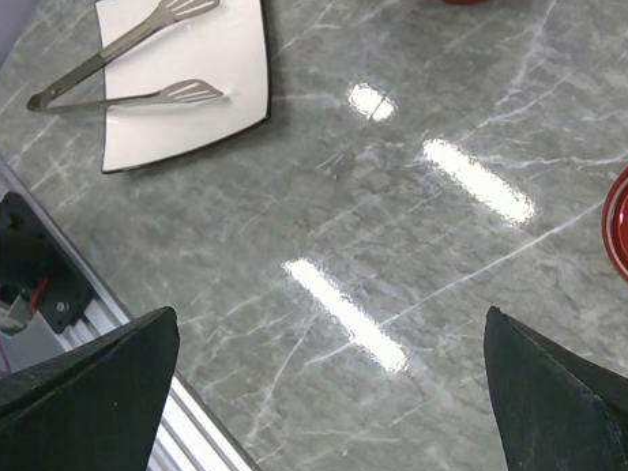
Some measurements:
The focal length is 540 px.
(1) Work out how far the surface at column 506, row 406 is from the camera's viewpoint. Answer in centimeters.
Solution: Approximately 12.3 cm.
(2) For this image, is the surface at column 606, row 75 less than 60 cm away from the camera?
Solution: yes
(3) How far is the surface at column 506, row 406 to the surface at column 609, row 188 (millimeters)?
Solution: Approximately 331 mm.
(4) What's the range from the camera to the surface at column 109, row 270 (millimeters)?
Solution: It's about 613 mm away.
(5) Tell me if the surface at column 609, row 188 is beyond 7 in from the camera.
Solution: yes
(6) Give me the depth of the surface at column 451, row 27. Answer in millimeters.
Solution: It's roughly 467 mm from the lens.
